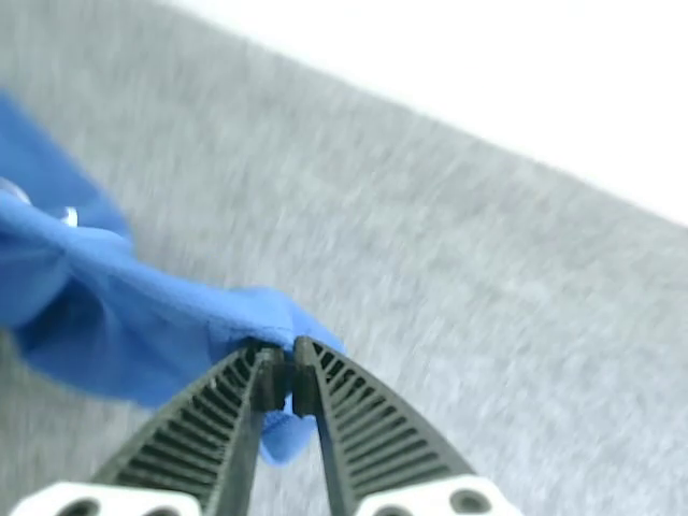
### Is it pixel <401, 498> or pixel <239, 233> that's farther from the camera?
pixel <239, 233>

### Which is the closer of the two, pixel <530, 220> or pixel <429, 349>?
pixel <429, 349>

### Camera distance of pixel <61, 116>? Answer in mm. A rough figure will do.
321

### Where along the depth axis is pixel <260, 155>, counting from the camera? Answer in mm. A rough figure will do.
361

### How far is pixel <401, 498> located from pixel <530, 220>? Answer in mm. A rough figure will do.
393

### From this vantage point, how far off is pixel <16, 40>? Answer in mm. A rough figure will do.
332

